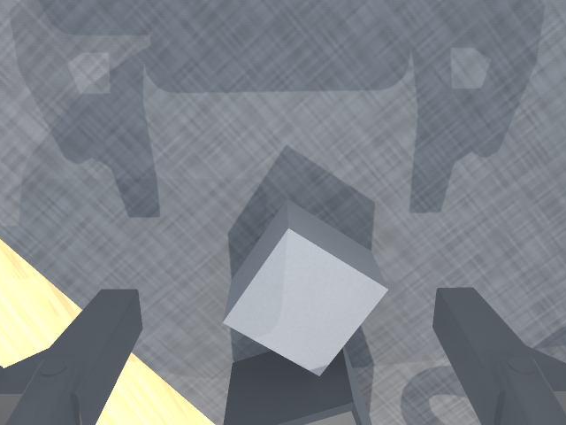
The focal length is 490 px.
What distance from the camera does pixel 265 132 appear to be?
144mm

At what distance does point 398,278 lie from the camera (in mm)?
160

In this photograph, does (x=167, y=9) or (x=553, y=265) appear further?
(x=553, y=265)

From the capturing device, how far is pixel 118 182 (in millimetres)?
149

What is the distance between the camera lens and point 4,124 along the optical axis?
0.143 m

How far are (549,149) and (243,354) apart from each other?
4.62 inches

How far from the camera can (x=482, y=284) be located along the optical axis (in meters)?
0.161

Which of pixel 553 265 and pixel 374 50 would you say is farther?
pixel 553 265

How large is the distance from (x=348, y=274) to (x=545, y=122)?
0.075m

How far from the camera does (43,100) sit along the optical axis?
141 millimetres

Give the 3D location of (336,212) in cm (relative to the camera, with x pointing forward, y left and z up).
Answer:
(15.2, -1.7, 0.0)

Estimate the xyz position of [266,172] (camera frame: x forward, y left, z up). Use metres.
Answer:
(0.148, 0.005, 0.012)

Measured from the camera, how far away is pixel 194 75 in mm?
139

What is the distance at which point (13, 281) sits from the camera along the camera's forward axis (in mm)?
162

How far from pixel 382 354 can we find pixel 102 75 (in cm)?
12.6
